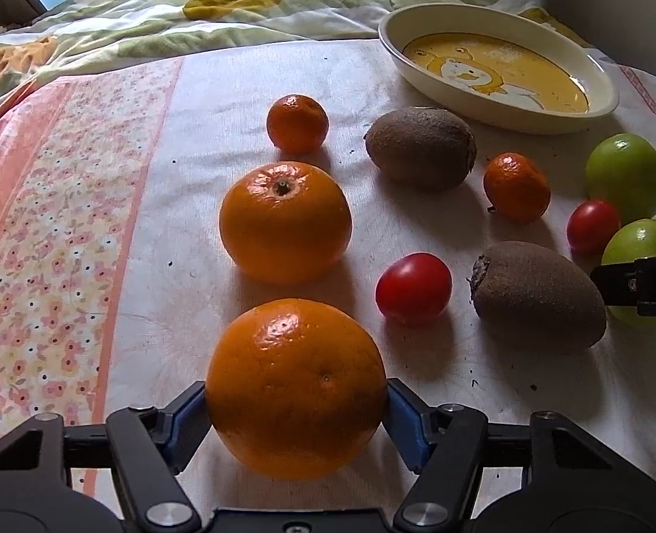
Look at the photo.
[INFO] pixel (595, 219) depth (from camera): 0.199 m
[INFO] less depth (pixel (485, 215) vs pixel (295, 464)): Pixel (295, 464)
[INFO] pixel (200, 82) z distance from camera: 0.326 m
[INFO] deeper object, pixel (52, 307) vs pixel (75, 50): Pixel (75, 50)
